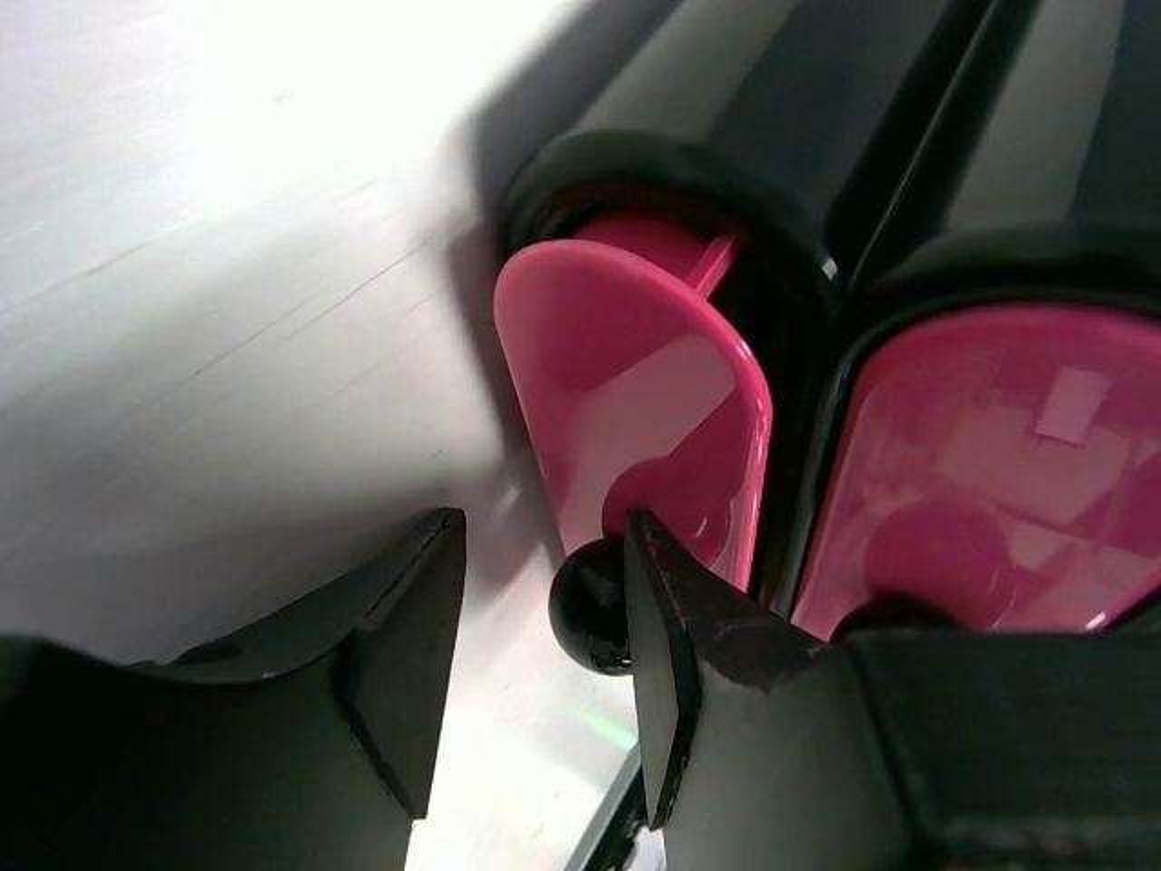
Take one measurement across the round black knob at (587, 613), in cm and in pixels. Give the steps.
Physical size ≈ 2.7 cm
Opposite edges: (584, 546), (590, 667)
Size in the image = √((590 − 584)² + (667 − 546)²) = 121 px
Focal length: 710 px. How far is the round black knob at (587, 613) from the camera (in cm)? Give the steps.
Distance = focal length × physical size / size in the image = 710 × 2.7 / 121 = 15.8 cm
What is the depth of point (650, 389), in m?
0.115
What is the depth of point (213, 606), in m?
0.101
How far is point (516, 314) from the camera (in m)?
0.119
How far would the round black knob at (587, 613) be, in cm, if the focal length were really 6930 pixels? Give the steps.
Distance = focal length × physical size / size in the image = 6930 × 2.7 / 121 = 154.6 cm
